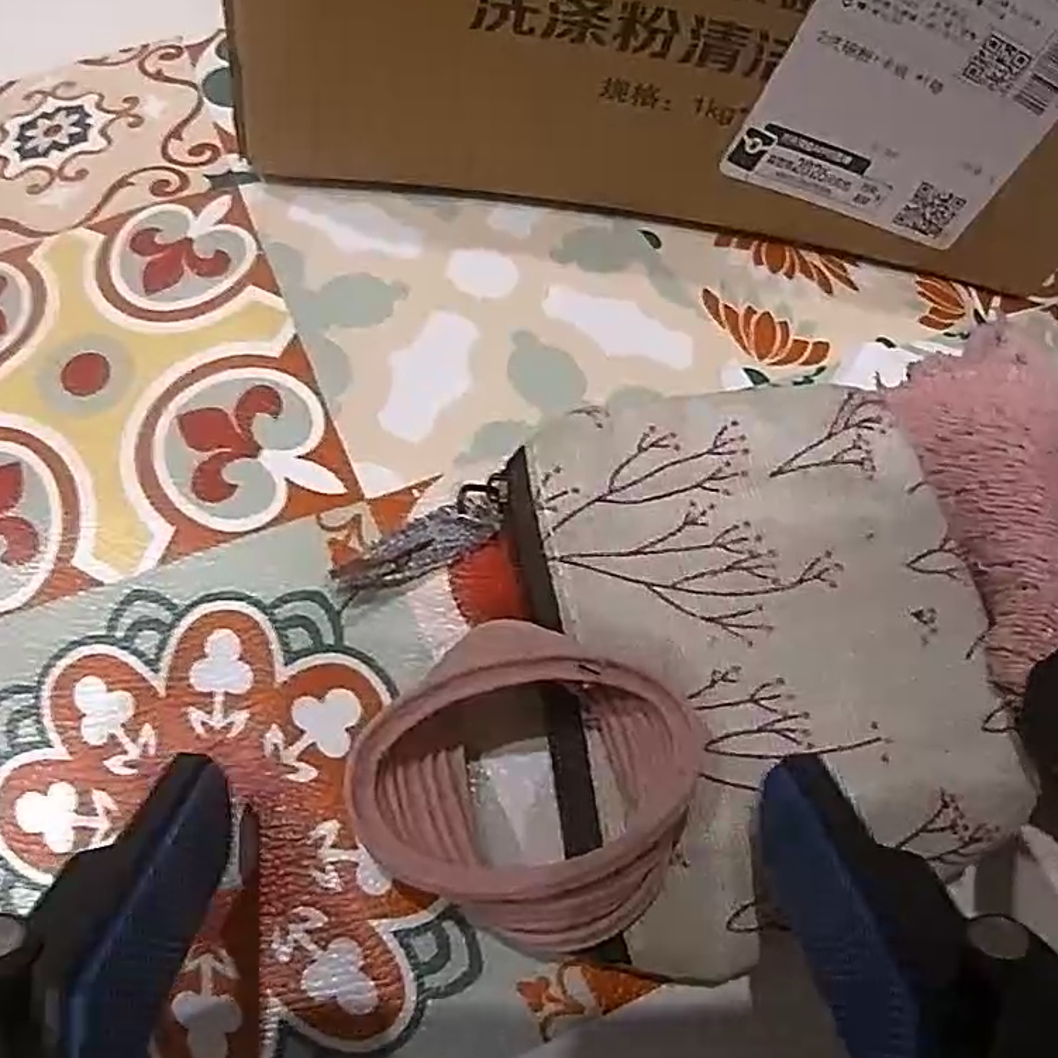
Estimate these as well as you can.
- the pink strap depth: 4.8 in
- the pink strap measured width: 1.7 in
